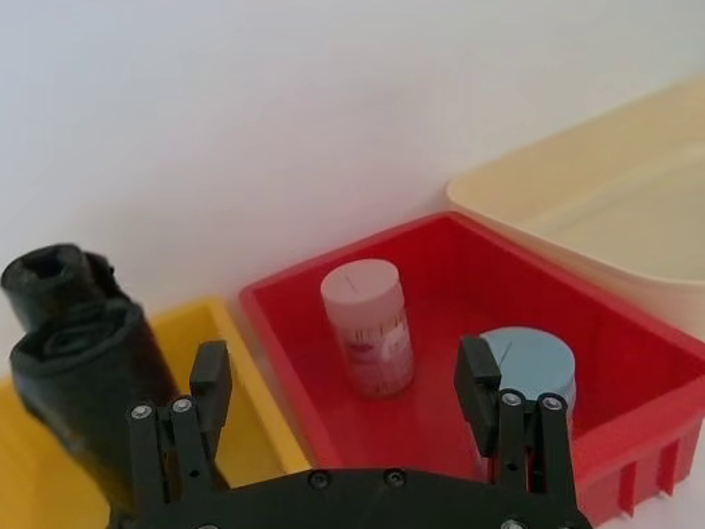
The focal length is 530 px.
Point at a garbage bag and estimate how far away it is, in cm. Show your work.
Position in the image: (87, 391)
Edges: (56, 436), (168, 371)
Size in pixels = √((168 − 56)² + (436 − 371)²) = 129 px
Actual size ≈ 4.4 cm
Distance = focal length × actual size ÷ size in pixels = 530 × 4.4 ÷ 129 = 18.1 cm
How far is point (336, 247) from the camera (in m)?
0.44
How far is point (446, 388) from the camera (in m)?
0.36
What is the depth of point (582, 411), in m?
0.31
